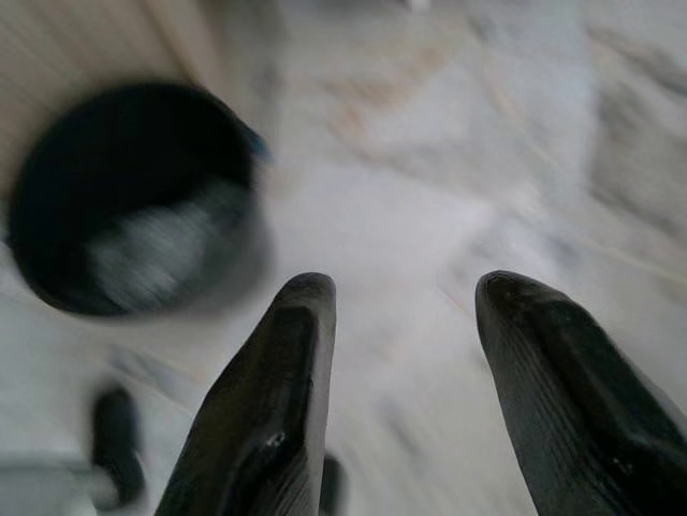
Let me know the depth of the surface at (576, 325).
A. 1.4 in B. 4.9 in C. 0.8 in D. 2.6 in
D.
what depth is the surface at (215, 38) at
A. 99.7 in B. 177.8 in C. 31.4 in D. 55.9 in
C.
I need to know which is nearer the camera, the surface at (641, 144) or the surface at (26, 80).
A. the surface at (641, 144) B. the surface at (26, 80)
B.
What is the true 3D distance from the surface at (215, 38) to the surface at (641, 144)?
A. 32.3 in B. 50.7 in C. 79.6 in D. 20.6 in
A.
